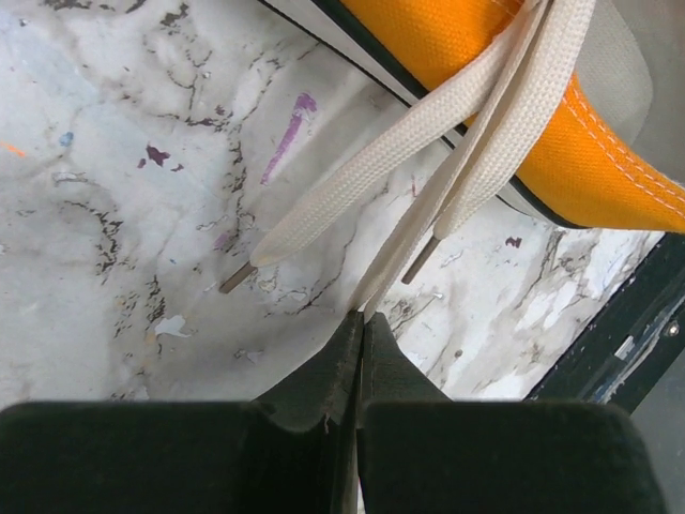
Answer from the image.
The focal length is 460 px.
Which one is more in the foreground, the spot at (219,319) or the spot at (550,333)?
The spot at (219,319)

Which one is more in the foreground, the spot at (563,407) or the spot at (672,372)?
The spot at (563,407)

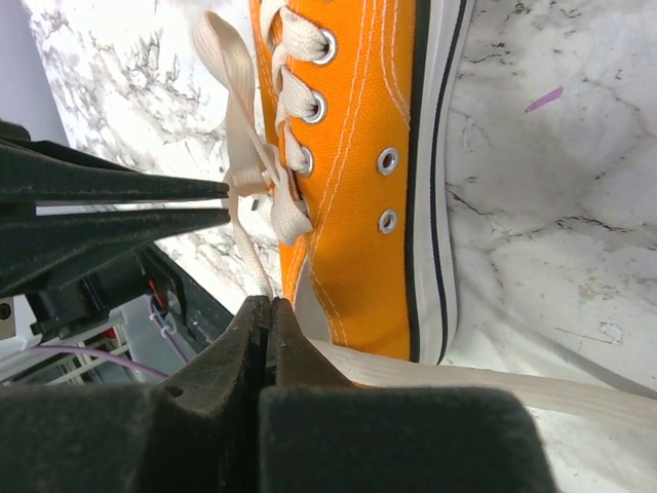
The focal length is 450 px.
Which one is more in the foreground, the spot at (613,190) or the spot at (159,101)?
The spot at (613,190)

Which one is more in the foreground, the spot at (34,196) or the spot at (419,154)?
The spot at (34,196)

